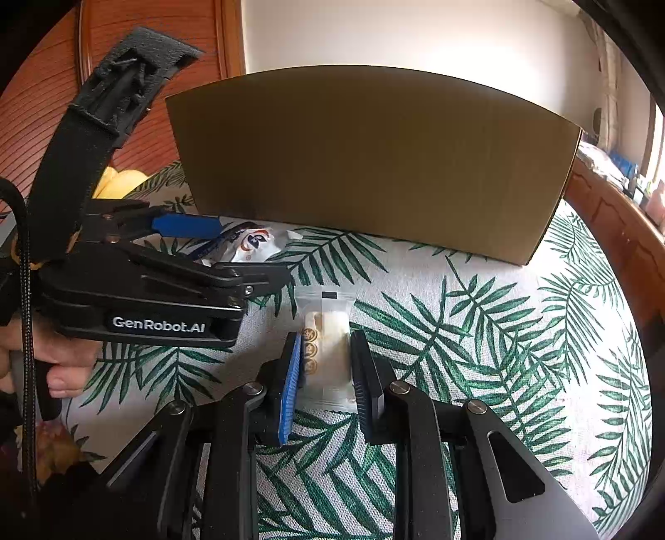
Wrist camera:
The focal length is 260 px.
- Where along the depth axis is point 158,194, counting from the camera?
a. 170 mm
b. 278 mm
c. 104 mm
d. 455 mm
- b
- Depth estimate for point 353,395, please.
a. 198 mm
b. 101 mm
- b
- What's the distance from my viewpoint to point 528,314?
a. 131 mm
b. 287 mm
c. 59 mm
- a
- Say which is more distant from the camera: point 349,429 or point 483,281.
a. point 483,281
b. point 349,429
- a
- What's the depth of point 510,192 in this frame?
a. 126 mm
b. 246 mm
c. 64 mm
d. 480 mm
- a
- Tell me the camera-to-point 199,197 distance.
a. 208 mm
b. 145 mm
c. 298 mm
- a
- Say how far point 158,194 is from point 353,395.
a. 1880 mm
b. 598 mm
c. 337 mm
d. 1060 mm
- c
